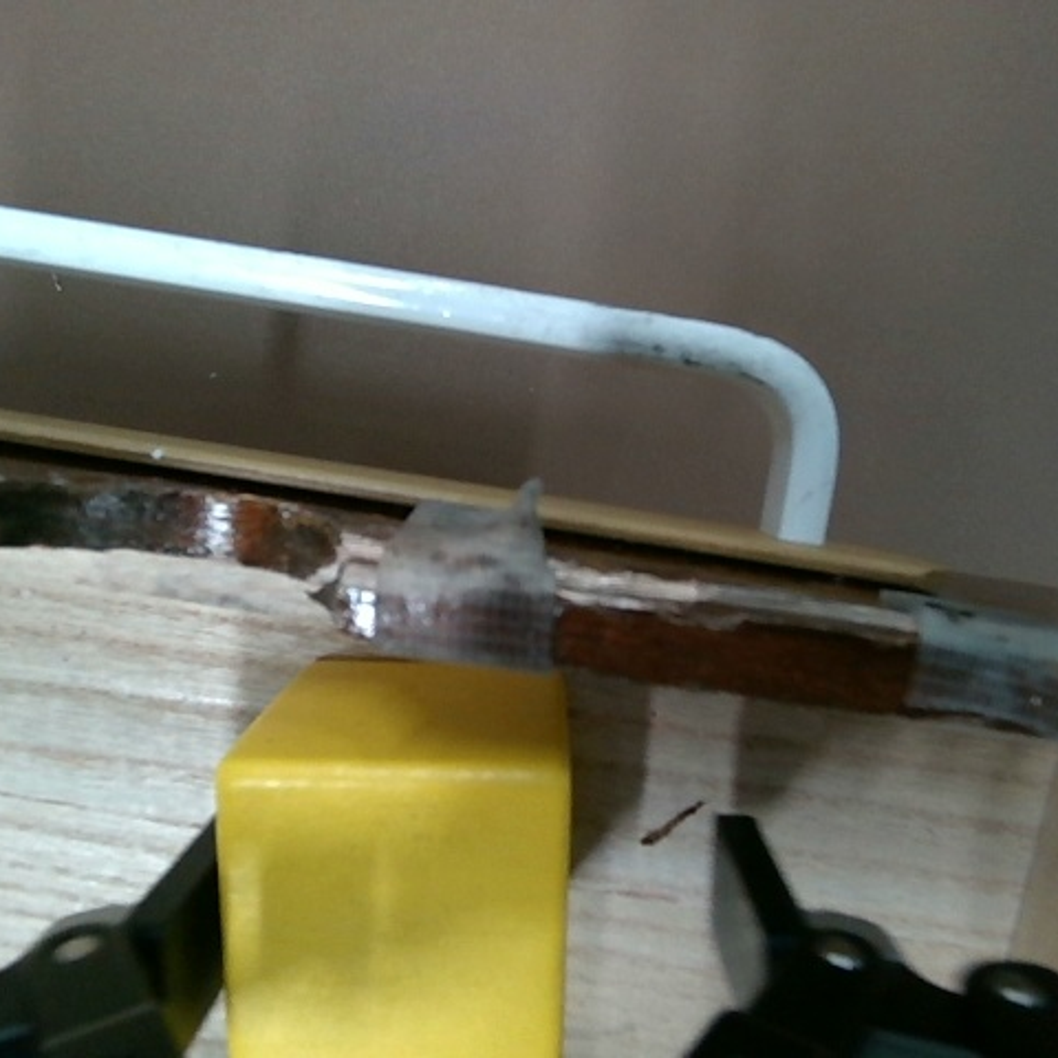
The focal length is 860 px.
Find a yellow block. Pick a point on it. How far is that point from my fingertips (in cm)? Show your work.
Where the fingertips would meet: pixel (493, 843), depth: about 16.4 cm
Yellow block: pixel (395, 794), depth: about 12.0 cm
Ahead = object depth - fingertip depth = 12.0 - 16.4 = -4.4 cm
Right of the fingertips: about -1.1 cm
Down from the fingertips: about -2.3 cm
Distance = sqrt(ahead^2 + right^2 + down^2) = sqrt((-4.4)^2 + (-1.1)^2 + (-2.3)^2) = 5.1 cm
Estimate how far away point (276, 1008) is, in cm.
12.6
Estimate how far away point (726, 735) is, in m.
0.166
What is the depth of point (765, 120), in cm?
25.5
